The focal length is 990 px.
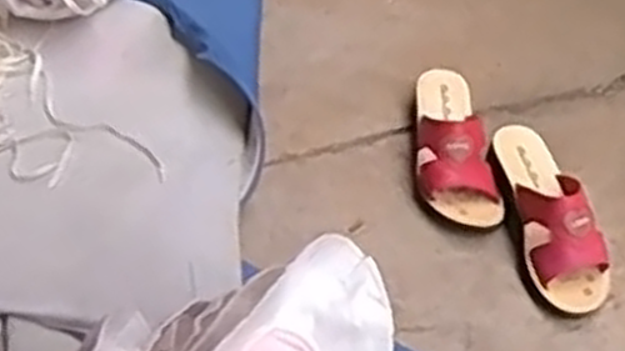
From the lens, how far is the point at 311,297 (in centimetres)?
71.3

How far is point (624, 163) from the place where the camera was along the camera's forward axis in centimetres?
122.3

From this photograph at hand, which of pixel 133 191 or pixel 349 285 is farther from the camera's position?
pixel 133 191

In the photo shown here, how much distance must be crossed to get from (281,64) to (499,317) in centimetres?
41.0

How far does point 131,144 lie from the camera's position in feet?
3.65

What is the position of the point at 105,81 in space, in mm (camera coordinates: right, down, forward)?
(-247, -112, 1163)

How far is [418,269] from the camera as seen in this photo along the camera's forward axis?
1.09m

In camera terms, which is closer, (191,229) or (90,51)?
(191,229)

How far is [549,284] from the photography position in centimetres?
106.7

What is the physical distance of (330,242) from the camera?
716 mm

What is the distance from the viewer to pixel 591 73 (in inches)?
51.38

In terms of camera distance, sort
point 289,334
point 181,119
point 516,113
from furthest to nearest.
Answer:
point 516,113 > point 181,119 > point 289,334

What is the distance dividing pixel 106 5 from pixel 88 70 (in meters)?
0.10

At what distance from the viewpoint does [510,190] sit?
111.5 cm

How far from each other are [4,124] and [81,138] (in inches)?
3.81

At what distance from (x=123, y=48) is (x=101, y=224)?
25.1 cm

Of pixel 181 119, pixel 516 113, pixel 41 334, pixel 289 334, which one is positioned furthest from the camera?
pixel 516 113

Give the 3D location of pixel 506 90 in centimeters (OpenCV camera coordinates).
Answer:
(24.1, -10.7, 126.6)

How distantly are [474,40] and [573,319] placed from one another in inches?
16.01

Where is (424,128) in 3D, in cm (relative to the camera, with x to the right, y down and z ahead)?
(12.6, -5.4, 114.5)

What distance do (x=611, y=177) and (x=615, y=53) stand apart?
207 millimetres

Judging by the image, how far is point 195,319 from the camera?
68.8 cm
